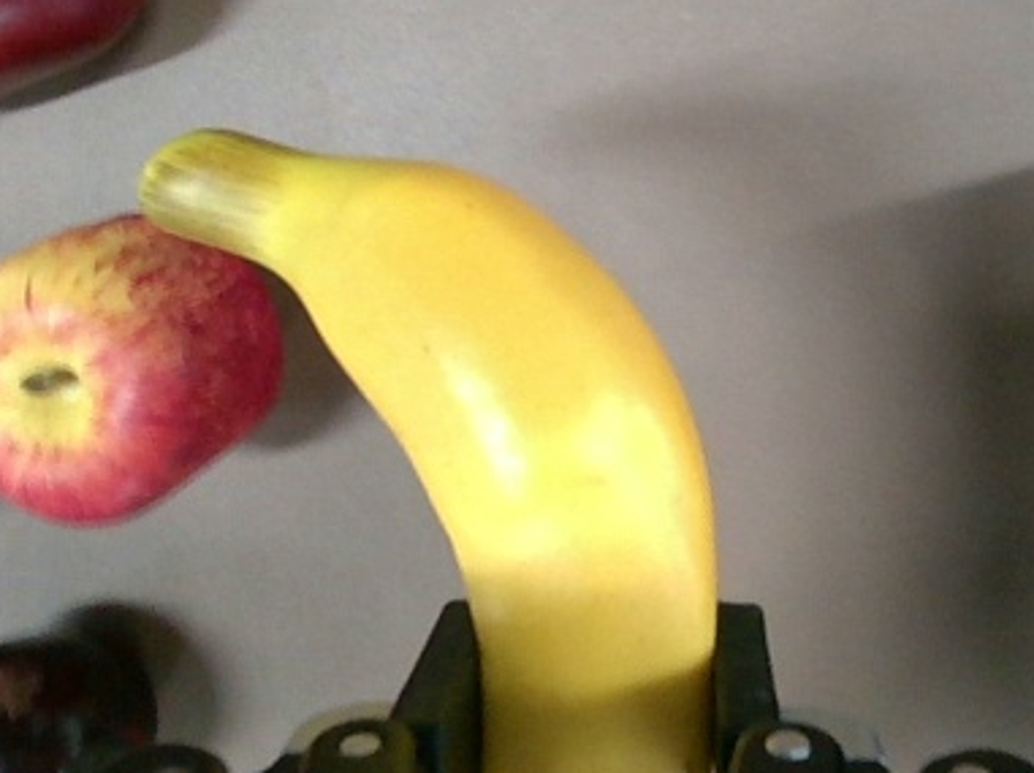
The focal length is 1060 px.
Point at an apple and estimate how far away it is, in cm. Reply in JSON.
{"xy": [101, 372], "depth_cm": 23.2}
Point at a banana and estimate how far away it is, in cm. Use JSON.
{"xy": [549, 451], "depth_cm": 13.2}
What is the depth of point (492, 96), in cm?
27.1
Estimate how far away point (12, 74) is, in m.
0.252
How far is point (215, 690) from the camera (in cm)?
32.2
